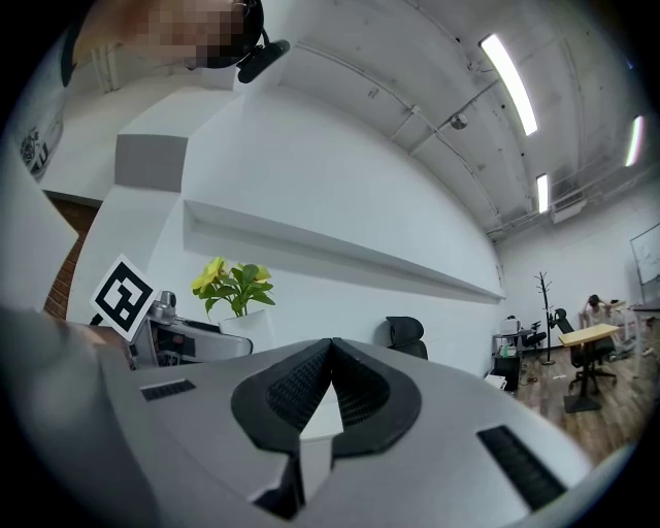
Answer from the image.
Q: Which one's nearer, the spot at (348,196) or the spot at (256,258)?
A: spot at (256,258)
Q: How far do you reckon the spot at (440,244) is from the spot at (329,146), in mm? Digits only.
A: 1203
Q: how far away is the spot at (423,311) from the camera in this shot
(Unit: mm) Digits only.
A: 1093
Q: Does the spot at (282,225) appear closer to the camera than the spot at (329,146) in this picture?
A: Yes.
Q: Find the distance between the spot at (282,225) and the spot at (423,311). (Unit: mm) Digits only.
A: 1176
